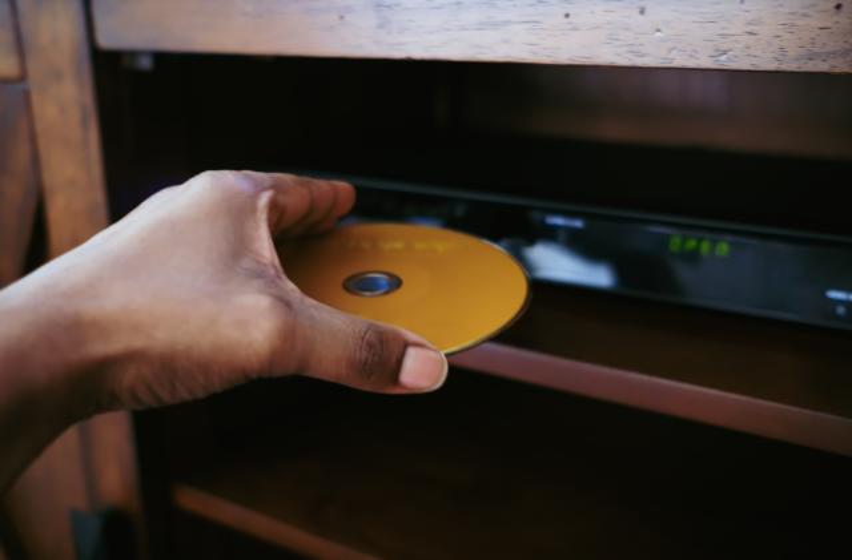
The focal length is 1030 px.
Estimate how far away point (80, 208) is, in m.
0.58
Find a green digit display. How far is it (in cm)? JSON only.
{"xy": [698, 246], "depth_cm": 54.0}
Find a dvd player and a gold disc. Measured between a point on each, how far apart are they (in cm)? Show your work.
Dvd player: at (637, 249), depth ~ 55.4 cm
Gold disc: at (412, 280), depth ~ 50.7 cm
Difference in the image plane ~ 12.2 cm
Depth difference = 55.4 - 50.7 = 4.7 cm
Distance = sqrt(difference in the image plane**2 + depth difference**2) = sqrt(12.2**2 + 4.7**2) = 13.1 cm
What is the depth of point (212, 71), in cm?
64.3
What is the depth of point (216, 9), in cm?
51.1
